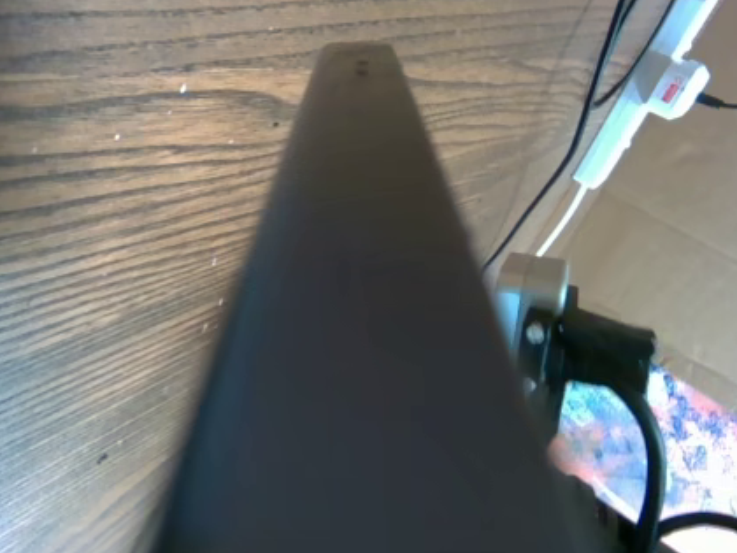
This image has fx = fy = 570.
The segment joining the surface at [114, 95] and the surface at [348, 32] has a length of 79 millimeters.
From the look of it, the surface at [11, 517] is 168 millimeters from the camera.
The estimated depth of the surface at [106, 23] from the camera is 103 millimeters.
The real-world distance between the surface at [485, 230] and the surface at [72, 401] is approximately 362 millimeters.
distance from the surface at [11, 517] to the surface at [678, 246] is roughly 988 millimeters
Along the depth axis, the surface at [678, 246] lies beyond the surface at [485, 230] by 479 millimeters.
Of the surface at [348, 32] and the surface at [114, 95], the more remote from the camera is the surface at [348, 32].
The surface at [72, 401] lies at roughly 160 millimeters from the camera.
